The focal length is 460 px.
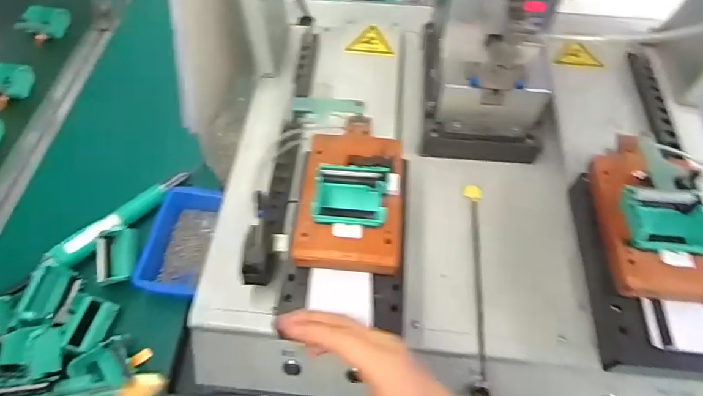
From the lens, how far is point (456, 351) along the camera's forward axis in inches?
18.98

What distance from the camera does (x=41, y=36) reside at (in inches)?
35.55

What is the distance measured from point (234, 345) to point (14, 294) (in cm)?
31.0

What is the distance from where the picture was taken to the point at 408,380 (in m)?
0.337

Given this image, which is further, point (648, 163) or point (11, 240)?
point (11, 240)

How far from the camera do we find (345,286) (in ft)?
1.441

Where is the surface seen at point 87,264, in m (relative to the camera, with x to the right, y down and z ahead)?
(-0.360, 0.088, 0.638)

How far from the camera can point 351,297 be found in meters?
0.435

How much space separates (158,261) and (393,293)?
36.1cm

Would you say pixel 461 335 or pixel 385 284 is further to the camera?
pixel 461 335

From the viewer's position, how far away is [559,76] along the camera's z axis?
66.0 centimetres

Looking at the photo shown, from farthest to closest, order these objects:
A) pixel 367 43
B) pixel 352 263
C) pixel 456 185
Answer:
1. pixel 367 43
2. pixel 456 185
3. pixel 352 263

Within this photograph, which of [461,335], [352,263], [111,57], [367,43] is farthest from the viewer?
[111,57]

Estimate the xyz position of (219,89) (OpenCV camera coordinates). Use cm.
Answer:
(-19.7, -16.4, 68.2)

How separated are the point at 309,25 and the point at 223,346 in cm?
50.6

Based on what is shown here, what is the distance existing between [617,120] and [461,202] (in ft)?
0.883

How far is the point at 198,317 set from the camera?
19.85 inches

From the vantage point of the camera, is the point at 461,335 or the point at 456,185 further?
the point at 456,185

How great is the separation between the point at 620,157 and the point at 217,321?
467 mm

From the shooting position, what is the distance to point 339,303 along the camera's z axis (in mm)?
432

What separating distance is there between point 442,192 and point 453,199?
0.052ft

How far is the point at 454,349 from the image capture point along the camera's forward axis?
18.98 inches

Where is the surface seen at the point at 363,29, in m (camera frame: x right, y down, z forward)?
(0.020, -0.265, 0.706)
